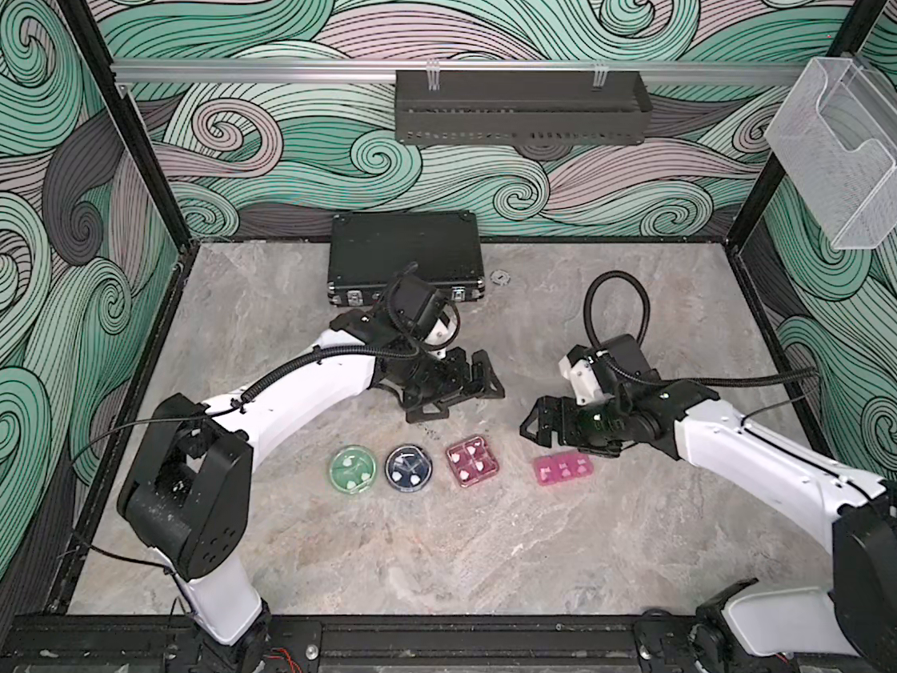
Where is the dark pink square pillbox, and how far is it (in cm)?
(471, 460), 91.1 cm
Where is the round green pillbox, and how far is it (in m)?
(353, 468), 0.903 m
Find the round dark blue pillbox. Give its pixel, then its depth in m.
(406, 468), 0.904 m
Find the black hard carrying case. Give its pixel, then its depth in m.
(438, 252), 1.154 m
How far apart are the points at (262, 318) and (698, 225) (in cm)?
93.8
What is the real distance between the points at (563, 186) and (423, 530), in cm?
70.9
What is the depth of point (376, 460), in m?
0.913
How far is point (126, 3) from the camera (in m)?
0.901
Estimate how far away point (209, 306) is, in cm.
113.6
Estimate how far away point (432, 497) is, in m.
0.888
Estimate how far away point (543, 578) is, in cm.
81.2
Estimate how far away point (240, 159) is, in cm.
113.8
